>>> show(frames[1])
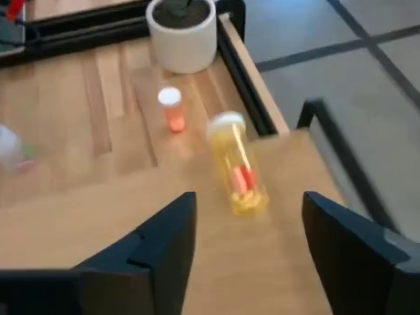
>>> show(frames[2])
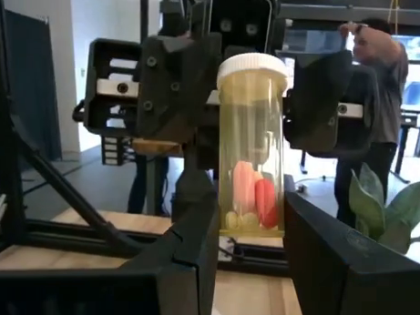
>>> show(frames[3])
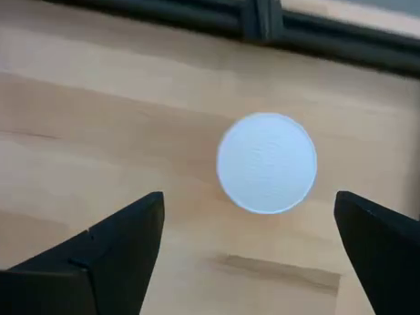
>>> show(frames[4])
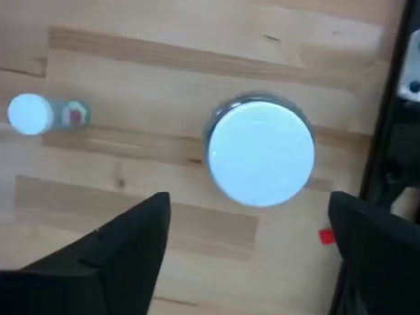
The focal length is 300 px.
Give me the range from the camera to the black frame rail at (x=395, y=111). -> about 21.6 centimetres
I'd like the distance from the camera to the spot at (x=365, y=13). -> about 22.5 centimetres
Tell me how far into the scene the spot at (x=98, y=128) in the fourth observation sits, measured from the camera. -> about 25.6 centimetres
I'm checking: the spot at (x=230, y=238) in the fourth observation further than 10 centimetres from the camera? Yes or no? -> yes
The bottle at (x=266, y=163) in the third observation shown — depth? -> about 13.8 centimetres
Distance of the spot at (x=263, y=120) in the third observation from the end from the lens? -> about 10.5 centimetres
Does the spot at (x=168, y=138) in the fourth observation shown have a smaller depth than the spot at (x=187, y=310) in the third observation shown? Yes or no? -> no
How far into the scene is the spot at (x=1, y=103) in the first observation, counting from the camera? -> about 43.5 centimetres
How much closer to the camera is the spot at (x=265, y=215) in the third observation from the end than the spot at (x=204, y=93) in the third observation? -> 10.0 centimetres
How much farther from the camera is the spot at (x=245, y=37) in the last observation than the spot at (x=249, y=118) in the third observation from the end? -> 12.9 centimetres
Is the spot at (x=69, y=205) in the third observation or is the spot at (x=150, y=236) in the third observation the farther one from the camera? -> the spot at (x=69, y=205) in the third observation
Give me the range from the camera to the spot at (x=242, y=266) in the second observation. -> about 55.6 centimetres
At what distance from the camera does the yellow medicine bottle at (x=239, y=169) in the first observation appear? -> about 19.5 centimetres
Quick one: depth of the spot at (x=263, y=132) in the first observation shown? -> about 39.0 centimetres
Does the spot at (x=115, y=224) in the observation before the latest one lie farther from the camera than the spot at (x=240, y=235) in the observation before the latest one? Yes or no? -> no
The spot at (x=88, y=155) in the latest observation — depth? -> about 26.1 centimetres
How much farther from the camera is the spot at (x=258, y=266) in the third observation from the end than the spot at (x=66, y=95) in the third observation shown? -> 35.4 centimetres
